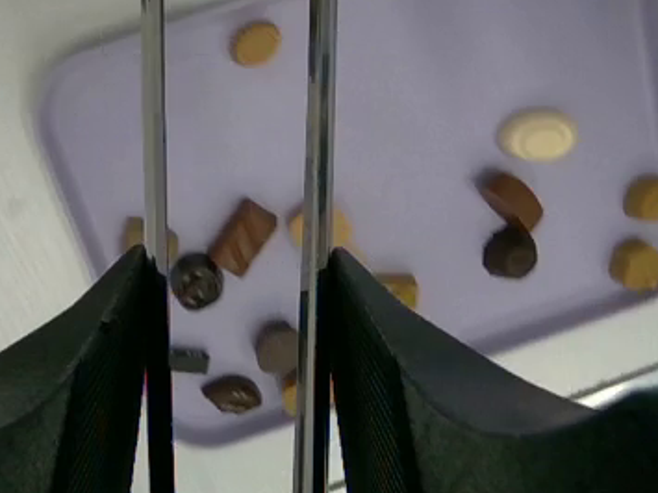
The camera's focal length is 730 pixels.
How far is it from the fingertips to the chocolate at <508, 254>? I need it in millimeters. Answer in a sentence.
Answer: The chocolate at <508, 254> is 262 millimeters away.
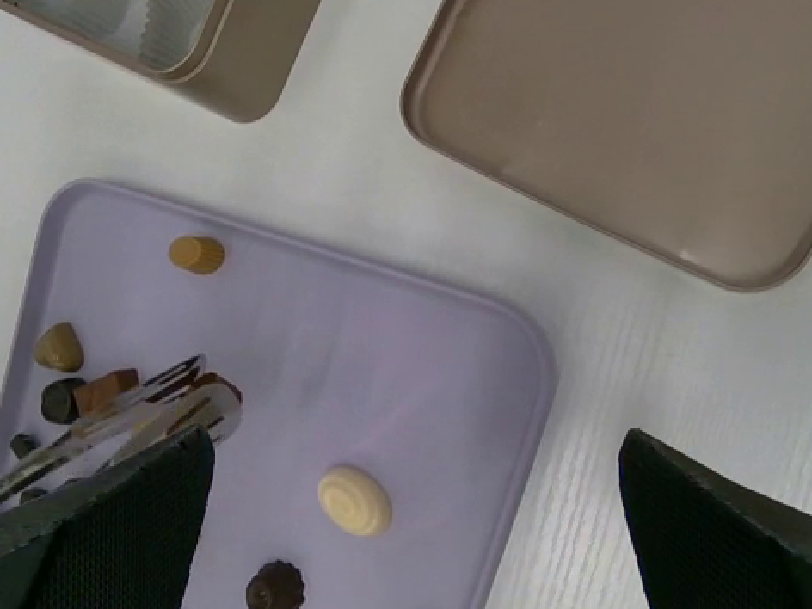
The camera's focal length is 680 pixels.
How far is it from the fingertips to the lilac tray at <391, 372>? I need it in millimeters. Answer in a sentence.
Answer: The lilac tray is 165 millimeters away.
